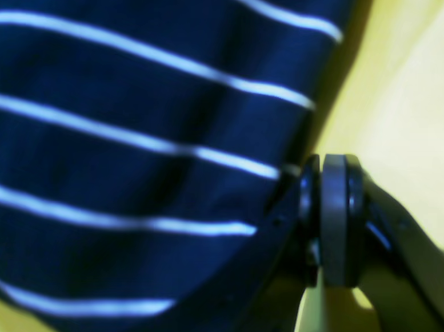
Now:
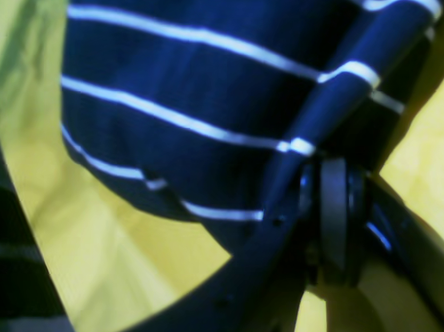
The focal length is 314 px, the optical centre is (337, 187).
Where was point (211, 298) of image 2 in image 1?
on the gripper
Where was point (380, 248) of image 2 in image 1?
on the gripper
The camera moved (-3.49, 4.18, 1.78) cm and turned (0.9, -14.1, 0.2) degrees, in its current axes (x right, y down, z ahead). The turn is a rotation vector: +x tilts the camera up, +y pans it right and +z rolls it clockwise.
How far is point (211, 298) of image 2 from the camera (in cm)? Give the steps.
In image 1: it moves with the camera, so can't triangulate
Estimated depth: about 5.8 cm
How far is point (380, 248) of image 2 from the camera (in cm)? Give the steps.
In image 1: it moves with the camera, so can't triangulate
Estimated depth: about 8.3 cm
